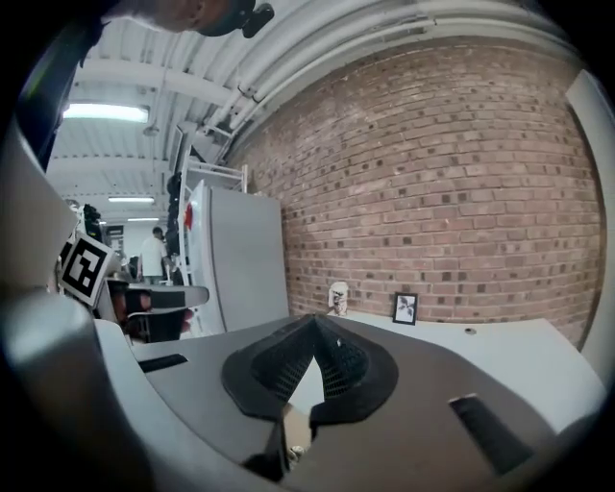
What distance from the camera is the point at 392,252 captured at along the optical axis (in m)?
0.664

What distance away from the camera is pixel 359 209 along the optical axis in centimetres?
74.9

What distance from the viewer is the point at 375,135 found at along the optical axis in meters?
0.648

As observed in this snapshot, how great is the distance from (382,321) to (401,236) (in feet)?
1.407

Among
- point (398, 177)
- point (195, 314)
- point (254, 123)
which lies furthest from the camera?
point (254, 123)

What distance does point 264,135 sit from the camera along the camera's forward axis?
4.051ft

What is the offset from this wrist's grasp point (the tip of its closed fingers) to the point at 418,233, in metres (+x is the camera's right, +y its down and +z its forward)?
(0.483, -0.108, 0.479)

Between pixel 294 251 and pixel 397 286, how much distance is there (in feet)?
2.317

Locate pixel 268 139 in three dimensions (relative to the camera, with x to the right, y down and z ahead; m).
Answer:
(-0.446, -1.016, 1.191)

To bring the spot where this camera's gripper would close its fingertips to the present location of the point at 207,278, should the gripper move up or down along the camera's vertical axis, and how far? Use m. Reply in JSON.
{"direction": "down", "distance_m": 0.109}

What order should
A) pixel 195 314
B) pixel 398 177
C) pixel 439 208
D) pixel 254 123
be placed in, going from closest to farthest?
pixel 439 208 → pixel 398 177 → pixel 195 314 → pixel 254 123

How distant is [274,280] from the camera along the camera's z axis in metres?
0.950

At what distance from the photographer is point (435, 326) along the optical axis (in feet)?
1.641

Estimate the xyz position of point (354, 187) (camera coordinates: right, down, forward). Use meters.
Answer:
(0.216, -0.314, 0.756)

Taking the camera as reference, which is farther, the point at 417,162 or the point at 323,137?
the point at 323,137

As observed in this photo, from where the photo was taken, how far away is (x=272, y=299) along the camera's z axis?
3.031 ft

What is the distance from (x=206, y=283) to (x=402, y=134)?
1.235m

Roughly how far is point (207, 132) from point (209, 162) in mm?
614

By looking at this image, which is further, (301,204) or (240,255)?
(301,204)

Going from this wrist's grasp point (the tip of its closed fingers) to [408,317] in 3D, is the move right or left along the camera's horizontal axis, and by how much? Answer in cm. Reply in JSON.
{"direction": "right", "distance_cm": 45.1}

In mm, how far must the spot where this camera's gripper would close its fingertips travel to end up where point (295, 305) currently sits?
1080

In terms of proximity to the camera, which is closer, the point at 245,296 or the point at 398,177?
the point at 398,177

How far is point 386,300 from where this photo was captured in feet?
2.252

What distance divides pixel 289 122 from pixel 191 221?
1.089 metres

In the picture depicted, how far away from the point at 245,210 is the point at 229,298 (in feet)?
1.641

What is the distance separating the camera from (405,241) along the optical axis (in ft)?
2.050

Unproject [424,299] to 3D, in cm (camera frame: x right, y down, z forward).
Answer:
(52.2, 26.0, 57.5)
